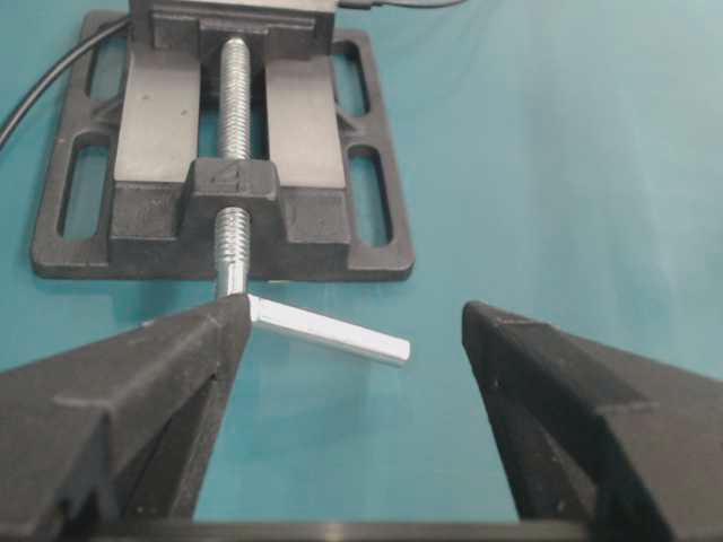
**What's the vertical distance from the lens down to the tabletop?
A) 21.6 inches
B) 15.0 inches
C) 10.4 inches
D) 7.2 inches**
C) 10.4 inches

